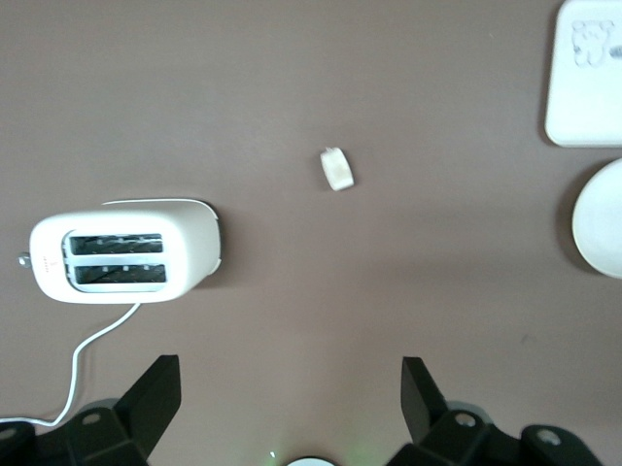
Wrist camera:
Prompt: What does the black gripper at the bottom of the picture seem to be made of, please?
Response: Probably black plastic

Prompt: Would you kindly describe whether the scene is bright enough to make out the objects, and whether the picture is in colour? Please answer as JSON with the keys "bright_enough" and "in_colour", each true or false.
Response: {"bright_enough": true, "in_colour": true}

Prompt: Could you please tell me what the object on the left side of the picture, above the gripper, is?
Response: A white two-slot toaster

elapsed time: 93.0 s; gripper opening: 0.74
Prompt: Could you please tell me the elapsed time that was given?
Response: 93.0 s

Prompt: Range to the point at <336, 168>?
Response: 23.9 in

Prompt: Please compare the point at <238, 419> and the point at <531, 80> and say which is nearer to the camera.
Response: The point at <531, 80>

